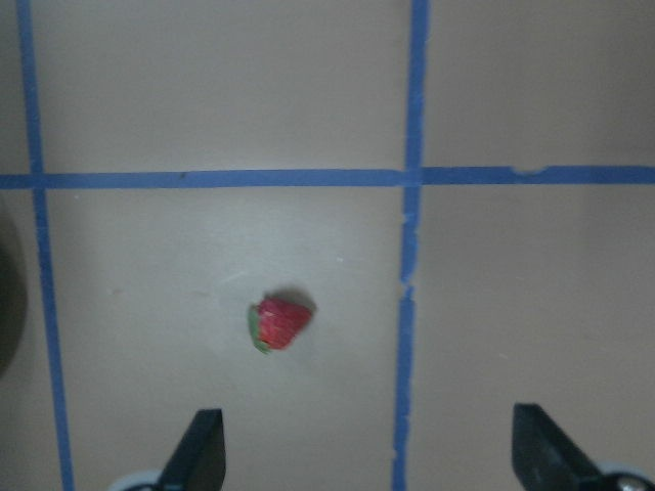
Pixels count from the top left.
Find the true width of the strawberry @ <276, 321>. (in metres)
0.033 m
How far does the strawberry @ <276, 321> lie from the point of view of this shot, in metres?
0.278 m
